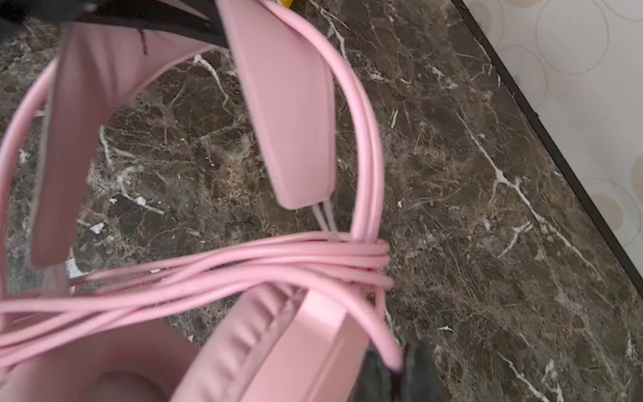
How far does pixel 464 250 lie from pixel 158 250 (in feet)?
1.057

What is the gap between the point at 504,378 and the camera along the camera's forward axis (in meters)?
0.436

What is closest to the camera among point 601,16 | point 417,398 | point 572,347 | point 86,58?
point 417,398

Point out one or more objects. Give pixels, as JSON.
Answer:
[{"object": "thin cable", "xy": [200, 278]}, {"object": "earcup", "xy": [261, 399]}]

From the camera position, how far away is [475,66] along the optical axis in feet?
1.730

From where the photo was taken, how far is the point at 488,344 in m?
0.442

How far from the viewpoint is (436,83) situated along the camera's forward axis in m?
0.510

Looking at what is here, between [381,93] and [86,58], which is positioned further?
[381,93]

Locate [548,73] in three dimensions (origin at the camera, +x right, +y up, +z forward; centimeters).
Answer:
(32.7, 17.1, 50.5)

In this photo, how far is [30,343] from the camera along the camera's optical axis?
0.582 feet

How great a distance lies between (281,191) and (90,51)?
106mm

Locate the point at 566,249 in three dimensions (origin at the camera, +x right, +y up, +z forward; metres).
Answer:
(0.322, -0.061, 0.482)

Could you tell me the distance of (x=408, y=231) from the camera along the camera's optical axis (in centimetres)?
45.8

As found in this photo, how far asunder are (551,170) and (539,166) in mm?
19

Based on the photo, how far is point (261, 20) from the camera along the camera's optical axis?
0.518 ft

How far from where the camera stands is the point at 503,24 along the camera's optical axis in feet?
1.750

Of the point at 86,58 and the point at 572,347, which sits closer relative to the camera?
the point at 86,58

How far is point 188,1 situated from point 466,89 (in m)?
0.446
